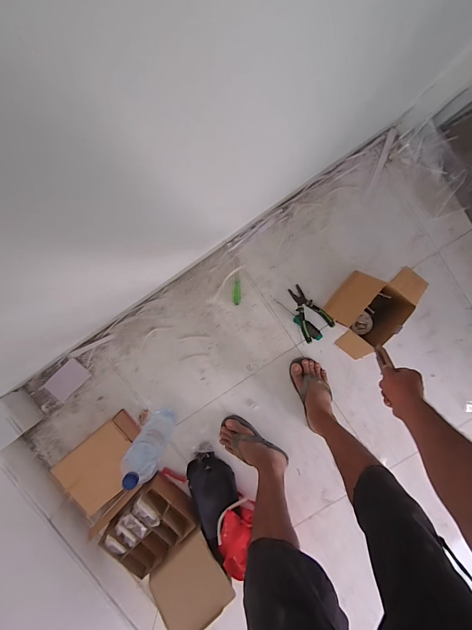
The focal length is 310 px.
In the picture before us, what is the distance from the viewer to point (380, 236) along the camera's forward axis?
2.966ft

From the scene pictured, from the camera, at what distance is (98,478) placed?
0.98 metres

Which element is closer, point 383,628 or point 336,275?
point 383,628

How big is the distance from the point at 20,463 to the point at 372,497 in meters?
0.95

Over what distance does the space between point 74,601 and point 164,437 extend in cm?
47.7

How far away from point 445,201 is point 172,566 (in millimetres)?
1325

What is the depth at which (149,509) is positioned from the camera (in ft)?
3.06

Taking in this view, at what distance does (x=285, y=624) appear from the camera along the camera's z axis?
0.48 metres

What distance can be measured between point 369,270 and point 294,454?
23.98 inches

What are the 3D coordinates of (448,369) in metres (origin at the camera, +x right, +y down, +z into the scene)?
(0.625, 0.161, 0.908)

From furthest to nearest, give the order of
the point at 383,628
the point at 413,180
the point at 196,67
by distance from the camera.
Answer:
the point at 413,180 → the point at 196,67 → the point at 383,628

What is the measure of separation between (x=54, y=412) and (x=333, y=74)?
1.17 m

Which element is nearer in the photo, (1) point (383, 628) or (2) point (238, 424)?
(1) point (383, 628)

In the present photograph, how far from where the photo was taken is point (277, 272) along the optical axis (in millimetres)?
913

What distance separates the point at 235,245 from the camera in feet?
2.96

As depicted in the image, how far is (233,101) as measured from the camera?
0.68 meters

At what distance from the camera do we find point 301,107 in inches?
27.97

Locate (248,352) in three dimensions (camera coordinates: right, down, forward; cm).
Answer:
(3.9, 11.7, 95.6)

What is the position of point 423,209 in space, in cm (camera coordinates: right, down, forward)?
(53.5, -30.1, 88.1)

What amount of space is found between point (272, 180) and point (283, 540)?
86.2 centimetres

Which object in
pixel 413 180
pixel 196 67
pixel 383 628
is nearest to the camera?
pixel 383 628

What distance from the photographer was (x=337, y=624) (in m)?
0.61

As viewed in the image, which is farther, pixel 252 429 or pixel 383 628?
pixel 252 429
